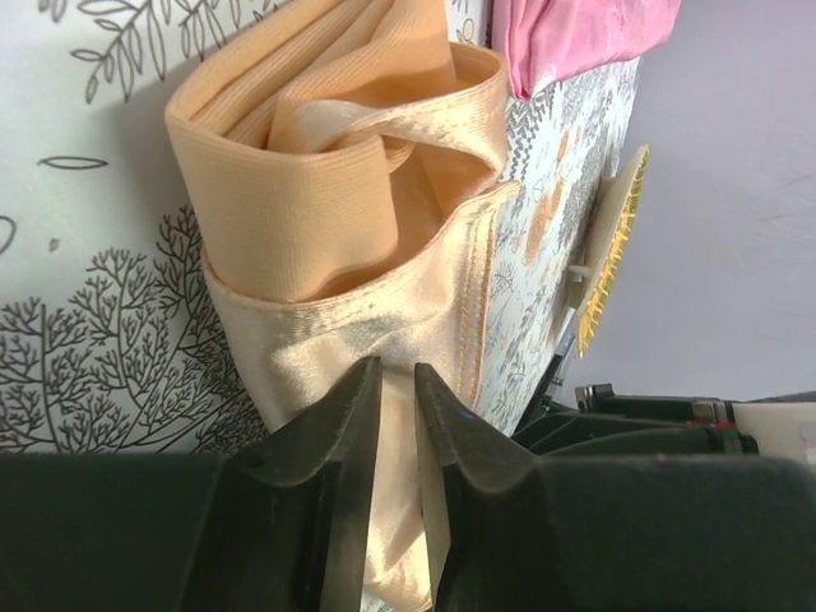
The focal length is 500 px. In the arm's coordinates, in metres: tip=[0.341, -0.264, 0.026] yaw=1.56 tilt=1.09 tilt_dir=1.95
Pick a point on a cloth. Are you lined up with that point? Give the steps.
Cloth: at (551, 38)
Where the gripper would land if it went straight down: (356, 358)
Offset right in the picture: about 0.091 m
Offset up in the picture: about 0.085 m
Picture right, in the arm's axes = (cos(yaw), sin(yaw)) = (cos(1.56), sin(1.56)) = (0.011, 1.000)
Picture up, in the arm's axes = (-sin(yaw), cos(yaw)) = (-1.000, 0.011)
Move = offset right * picture right + offset up * picture up = 0.091 * (0.011, 1.000) + 0.085 * (-1.000, 0.011) = (-0.084, 0.092) m
New position = tip + move = (0.341, -0.264) + (-0.084, 0.092) = (0.257, -0.172) m
Length of the move = sqrt((-0.084)^2 + 0.092^2) = 0.125 m
Lined up (within 0.02 m)? 0.125 >= 0.02, so no
